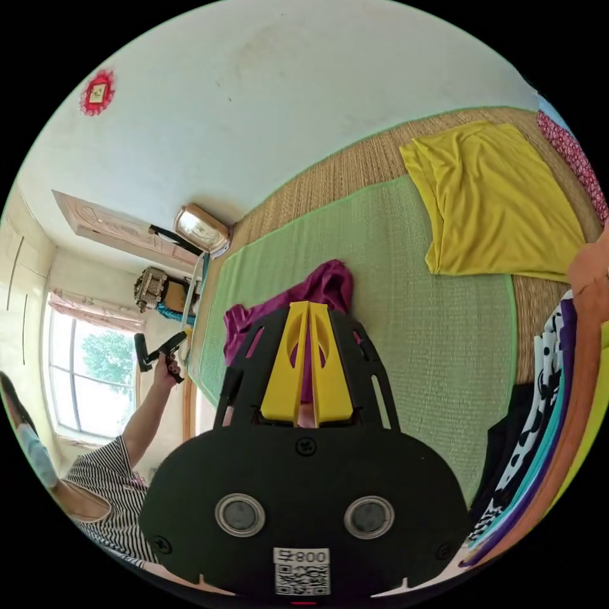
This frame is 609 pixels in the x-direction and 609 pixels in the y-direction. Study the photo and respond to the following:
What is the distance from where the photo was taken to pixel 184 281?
7.371 feet

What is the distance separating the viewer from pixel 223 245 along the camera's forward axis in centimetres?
99.4

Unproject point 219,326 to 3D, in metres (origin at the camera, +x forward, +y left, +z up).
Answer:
(0.768, 0.396, -0.101)

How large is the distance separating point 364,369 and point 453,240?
255 millimetres

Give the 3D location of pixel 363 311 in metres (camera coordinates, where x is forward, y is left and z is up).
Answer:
(0.309, -0.106, -0.012)

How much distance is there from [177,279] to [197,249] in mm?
1365

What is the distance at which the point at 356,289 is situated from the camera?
331mm

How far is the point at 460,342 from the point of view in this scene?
0.19 m

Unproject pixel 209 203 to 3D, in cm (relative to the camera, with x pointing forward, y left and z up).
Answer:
(78.9, 50.7, 53.8)

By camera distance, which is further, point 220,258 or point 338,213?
point 220,258

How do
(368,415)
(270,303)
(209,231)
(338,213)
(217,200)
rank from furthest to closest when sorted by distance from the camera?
1. (209,231)
2. (217,200)
3. (270,303)
4. (338,213)
5. (368,415)

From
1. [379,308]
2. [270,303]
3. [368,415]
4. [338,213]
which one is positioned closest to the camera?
[368,415]

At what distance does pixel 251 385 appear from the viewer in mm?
66

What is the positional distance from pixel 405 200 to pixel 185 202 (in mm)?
1044

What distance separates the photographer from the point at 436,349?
0.21 m

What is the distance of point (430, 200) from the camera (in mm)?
238

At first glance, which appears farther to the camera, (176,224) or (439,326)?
(176,224)

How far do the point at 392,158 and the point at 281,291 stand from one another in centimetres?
47.2

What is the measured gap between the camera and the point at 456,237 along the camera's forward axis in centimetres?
19.0

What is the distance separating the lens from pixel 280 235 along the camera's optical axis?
1.896ft

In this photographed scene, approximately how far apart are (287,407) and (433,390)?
246 millimetres

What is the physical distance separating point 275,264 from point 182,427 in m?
3.84
